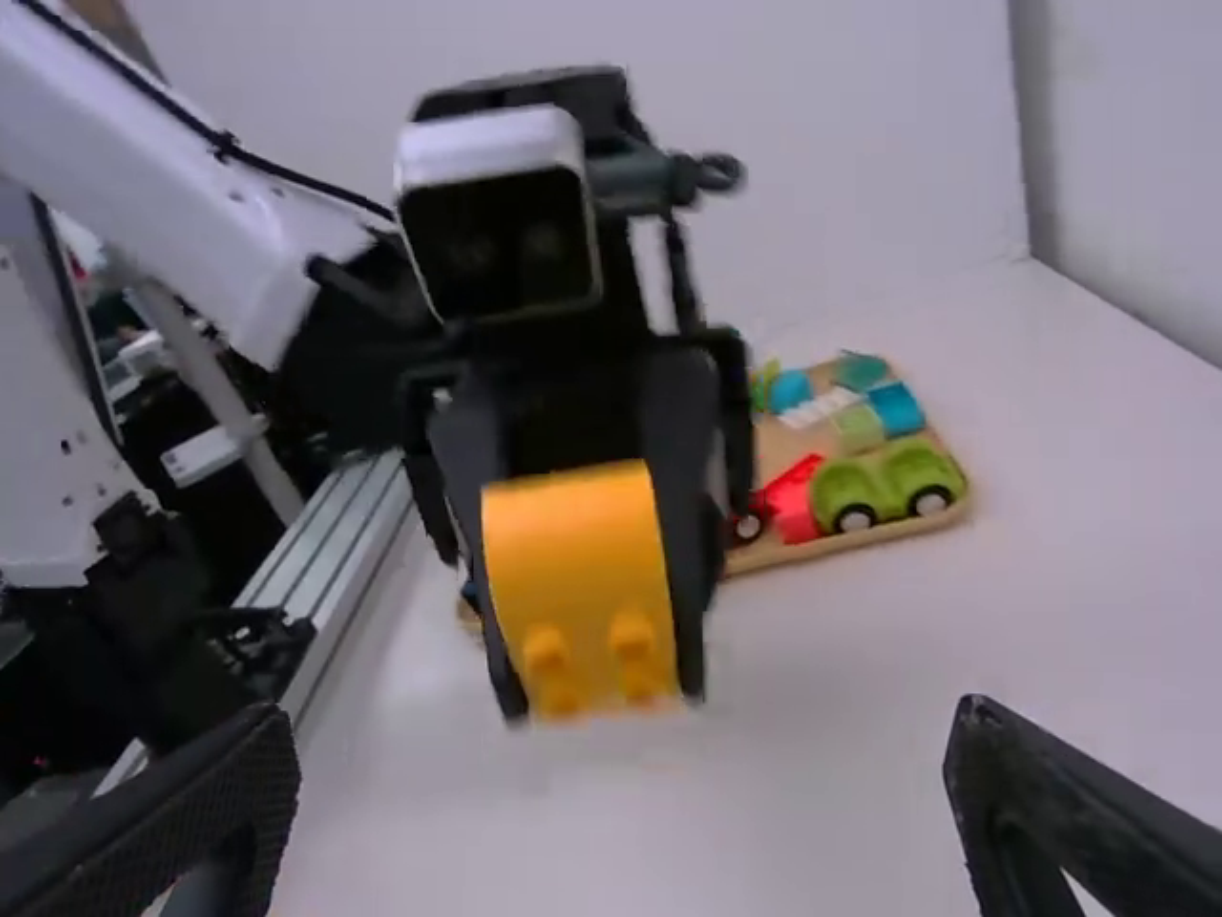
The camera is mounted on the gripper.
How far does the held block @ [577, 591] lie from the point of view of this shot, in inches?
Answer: Roughly 5.4in
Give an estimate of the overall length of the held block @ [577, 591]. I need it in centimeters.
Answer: Roughly 4.6cm
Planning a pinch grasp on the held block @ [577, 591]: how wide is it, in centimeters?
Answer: Roughly 3.2cm
